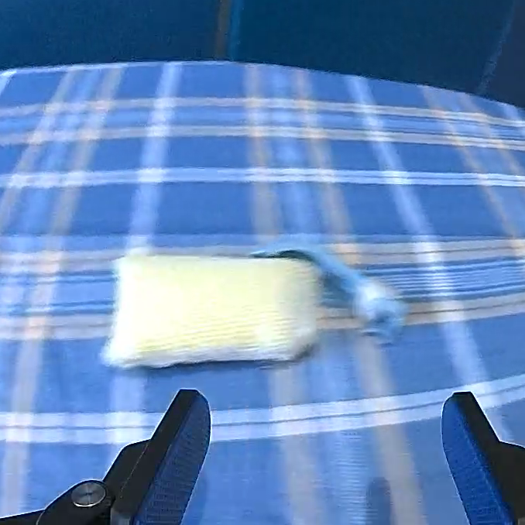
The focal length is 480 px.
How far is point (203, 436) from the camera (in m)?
0.11
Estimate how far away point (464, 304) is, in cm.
24.2
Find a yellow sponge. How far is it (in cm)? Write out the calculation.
Position in the image: (183, 310)
Opposite edges: (114, 309), (317, 316)
Size in the image = √((317 - 114)² + (316 - 309)²) = 203 px
Physical size ≈ 8.4 cm
Distance from the camera = focal length × physical size / size in the image = 480 × 8.4 / 203 = 19.9 cm
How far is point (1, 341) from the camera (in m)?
0.18
